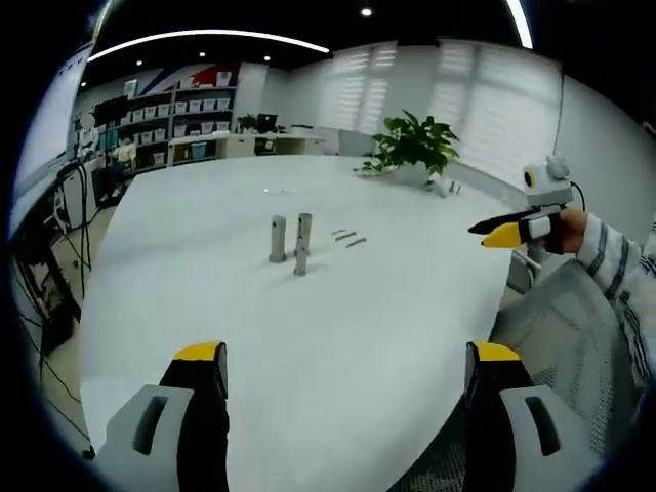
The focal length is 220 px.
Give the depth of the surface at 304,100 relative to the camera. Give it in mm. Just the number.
3957
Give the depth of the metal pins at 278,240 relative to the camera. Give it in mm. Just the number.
282
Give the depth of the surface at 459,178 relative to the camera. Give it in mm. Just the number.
2201
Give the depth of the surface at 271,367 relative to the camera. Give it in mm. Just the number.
172
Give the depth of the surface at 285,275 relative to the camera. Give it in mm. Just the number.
287
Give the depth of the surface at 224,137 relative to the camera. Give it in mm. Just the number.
2271
